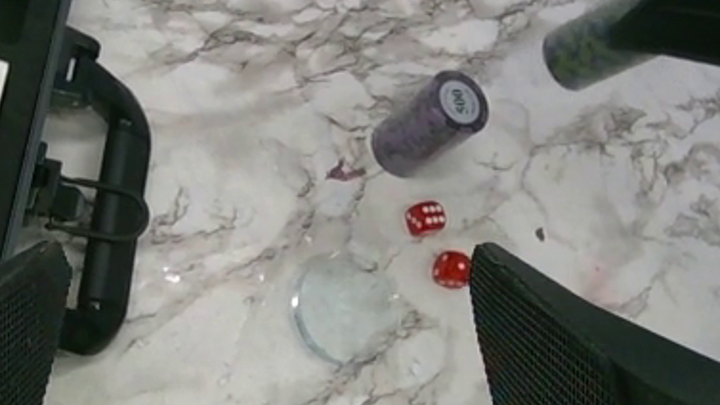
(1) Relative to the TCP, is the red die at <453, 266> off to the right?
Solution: yes
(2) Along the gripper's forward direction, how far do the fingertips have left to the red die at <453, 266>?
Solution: 157 mm
